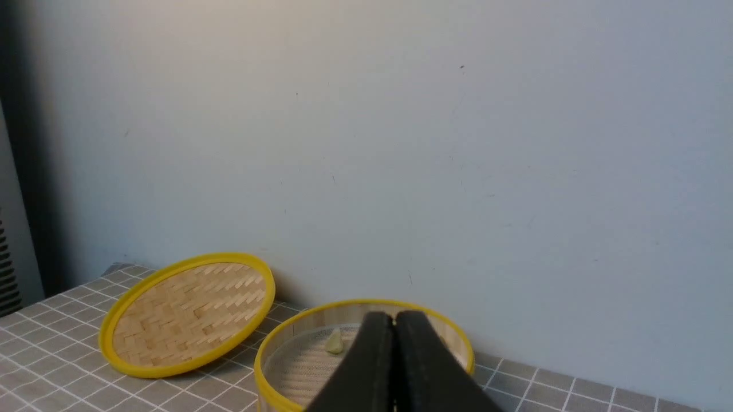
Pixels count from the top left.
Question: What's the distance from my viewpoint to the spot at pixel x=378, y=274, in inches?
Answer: 30.9 inches

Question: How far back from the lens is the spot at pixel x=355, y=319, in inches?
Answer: 29.5 inches

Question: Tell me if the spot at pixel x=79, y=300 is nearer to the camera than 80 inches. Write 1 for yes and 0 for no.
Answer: 1

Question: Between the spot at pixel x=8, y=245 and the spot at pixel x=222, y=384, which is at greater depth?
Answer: the spot at pixel x=8, y=245

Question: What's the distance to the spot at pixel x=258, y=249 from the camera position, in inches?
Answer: 35.3 inches

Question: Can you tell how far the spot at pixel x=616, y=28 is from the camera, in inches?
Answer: 21.3 inches

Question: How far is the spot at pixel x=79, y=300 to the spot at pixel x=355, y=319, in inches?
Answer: 20.9 inches

